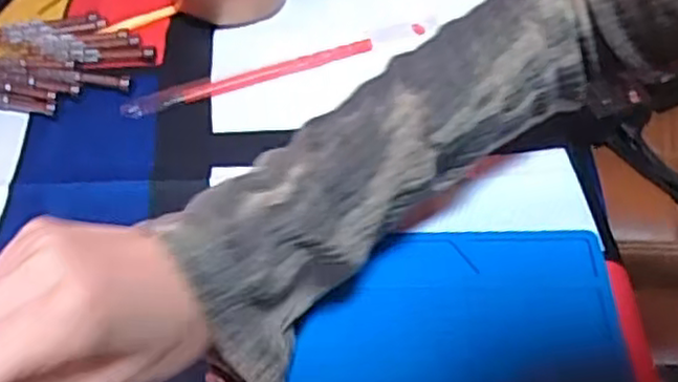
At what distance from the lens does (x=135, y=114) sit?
480 mm

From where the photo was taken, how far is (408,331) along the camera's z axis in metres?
0.35

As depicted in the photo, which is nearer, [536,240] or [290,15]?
[536,240]

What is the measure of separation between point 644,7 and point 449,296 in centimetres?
15.9

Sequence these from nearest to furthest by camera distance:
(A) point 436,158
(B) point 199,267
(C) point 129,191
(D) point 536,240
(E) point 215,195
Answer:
1. (B) point 199,267
2. (E) point 215,195
3. (A) point 436,158
4. (D) point 536,240
5. (C) point 129,191

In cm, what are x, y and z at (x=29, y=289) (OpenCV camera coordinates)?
(-9.5, 3.0, 22.3)

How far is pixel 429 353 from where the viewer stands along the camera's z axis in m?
0.35

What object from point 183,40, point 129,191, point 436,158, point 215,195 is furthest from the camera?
point 183,40

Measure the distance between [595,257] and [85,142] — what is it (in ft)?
1.02

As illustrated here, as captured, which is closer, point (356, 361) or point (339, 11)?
point (356, 361)

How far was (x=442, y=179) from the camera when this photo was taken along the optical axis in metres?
0.36

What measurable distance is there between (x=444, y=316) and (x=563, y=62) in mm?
134

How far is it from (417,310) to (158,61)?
0.874 ft

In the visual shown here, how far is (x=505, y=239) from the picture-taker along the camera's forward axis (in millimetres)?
383

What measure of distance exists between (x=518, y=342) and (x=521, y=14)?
0.15 metres

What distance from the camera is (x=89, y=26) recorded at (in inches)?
21.35

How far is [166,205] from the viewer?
0.44 meters

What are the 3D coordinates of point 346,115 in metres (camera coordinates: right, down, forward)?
(0.003, -0.033, 0.329)

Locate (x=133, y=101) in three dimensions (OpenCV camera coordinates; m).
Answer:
(-0.137, -0.060, 0.486)

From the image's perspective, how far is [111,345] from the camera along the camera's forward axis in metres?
0.24

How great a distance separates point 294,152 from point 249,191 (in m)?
0.03

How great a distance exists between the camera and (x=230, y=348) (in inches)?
11.27

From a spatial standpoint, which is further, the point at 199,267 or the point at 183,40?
the point at 183,40
